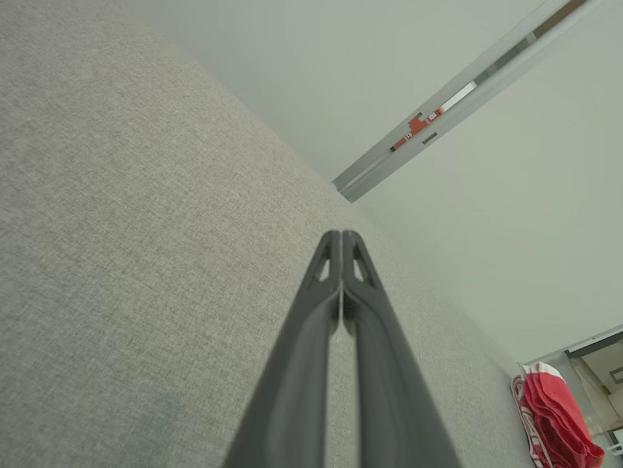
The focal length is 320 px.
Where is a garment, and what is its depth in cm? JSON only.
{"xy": [555, 415], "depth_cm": 43.8}
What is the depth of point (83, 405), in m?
0.130
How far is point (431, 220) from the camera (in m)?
0.832
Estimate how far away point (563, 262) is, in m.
0.881
